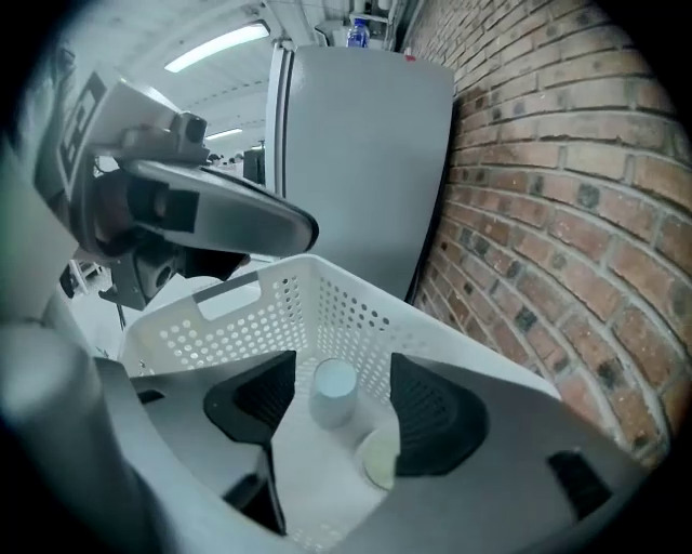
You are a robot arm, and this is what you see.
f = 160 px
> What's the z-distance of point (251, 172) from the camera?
262.4 centimetres.
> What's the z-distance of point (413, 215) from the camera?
50.3 centimetres.
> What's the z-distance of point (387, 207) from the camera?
49.3 centimetres.
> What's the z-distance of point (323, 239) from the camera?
55.7 centimetres.
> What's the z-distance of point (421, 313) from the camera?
15.2 centimetres.
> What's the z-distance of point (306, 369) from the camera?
30.0 centimetres.
